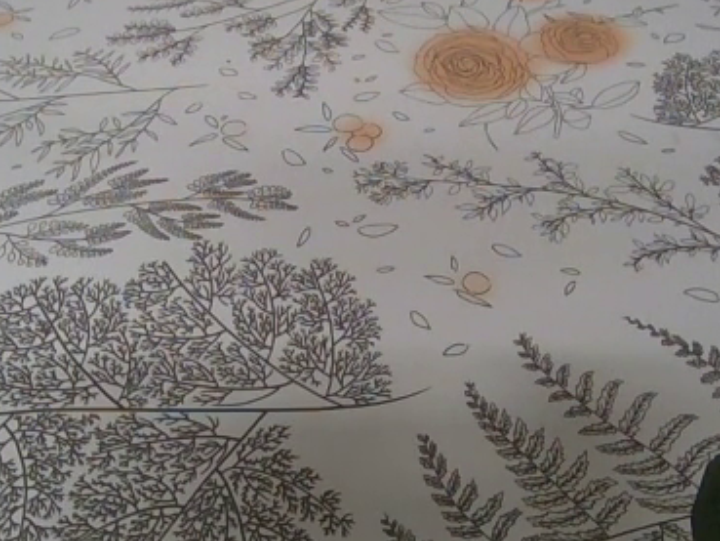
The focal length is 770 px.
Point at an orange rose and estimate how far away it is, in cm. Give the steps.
Position in the image: (463, 65)
Opposite edges: (414, 65), (527, 65)
Apparent size = 527 - 414 = 113 px
Real size ≈ 3.9 cm
Distance from the camera = focal length · real size / apparent size = 770 · 3.9 / 113 = 26.6 cm
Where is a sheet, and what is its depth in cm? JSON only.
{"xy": [320, 241], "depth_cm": 21.7}
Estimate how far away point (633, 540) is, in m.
0.160
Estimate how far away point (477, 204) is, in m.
0.224
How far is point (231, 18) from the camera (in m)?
0.289
